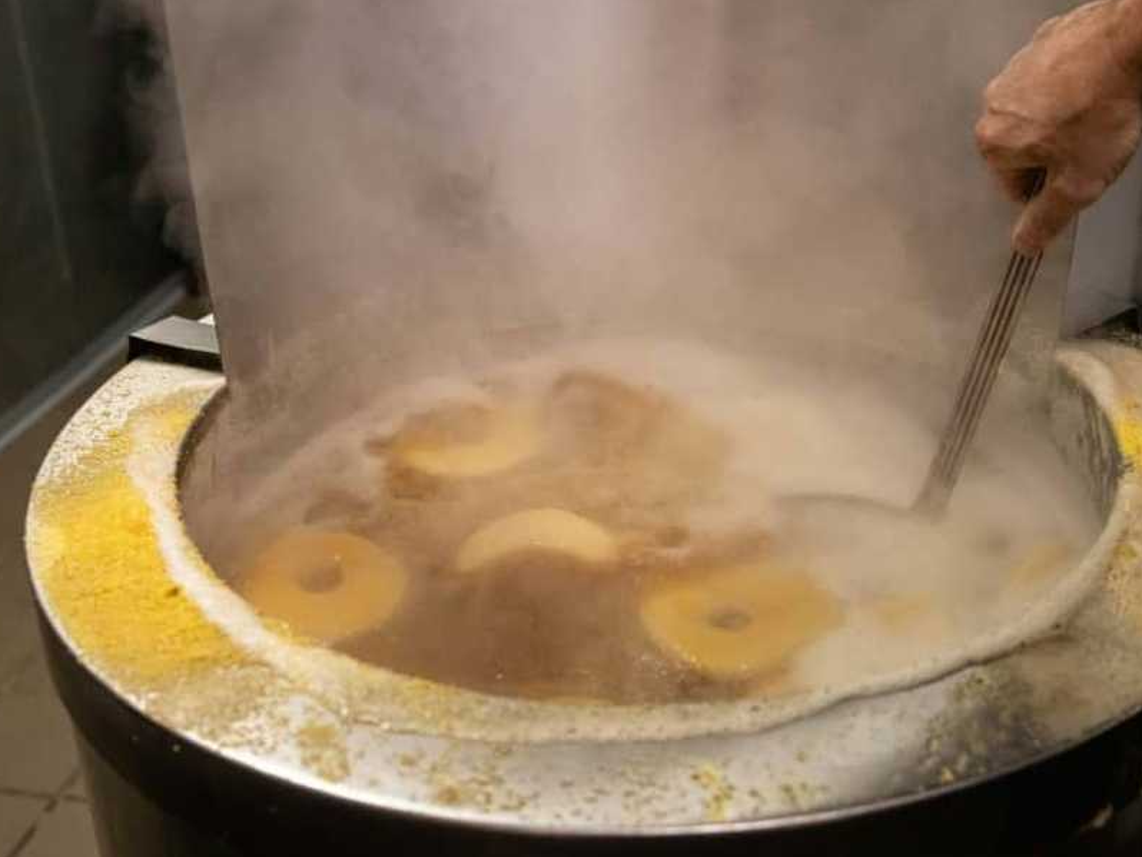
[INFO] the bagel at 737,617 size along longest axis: 4.5in
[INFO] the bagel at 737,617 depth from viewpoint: 47.1in
